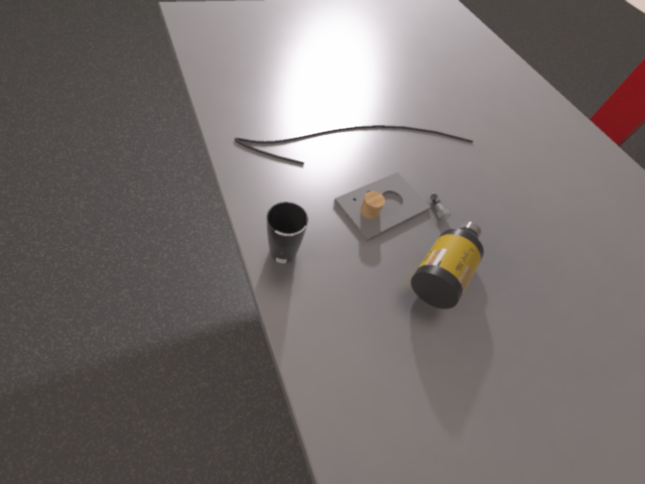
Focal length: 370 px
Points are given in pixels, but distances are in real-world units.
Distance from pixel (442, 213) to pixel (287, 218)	253mm
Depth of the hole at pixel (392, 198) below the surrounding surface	7mm
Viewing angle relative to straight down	35 deg
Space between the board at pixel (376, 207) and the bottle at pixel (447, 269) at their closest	59mm
